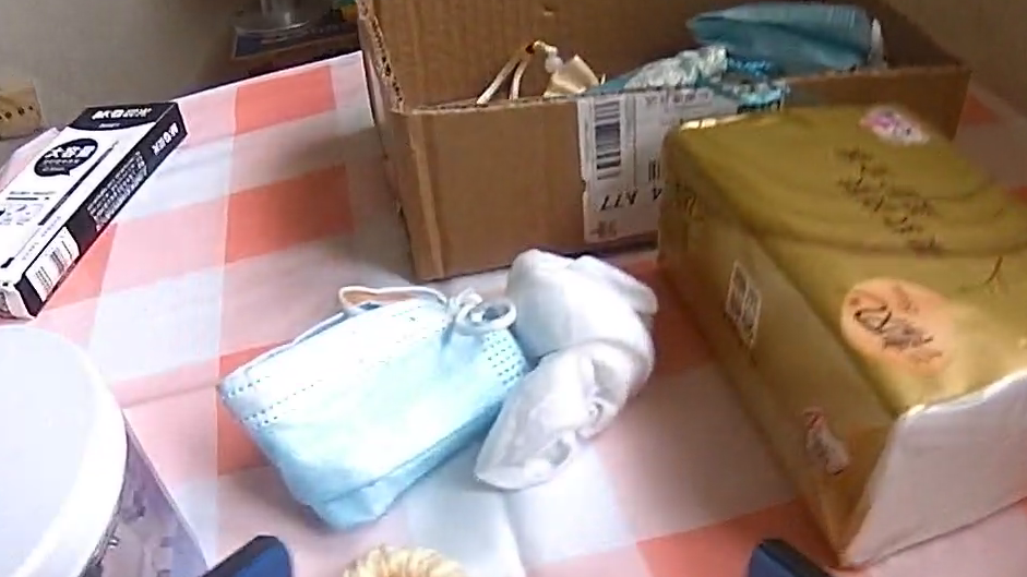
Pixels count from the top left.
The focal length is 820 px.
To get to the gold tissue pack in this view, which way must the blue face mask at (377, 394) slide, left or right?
right
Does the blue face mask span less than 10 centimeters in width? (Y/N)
Y
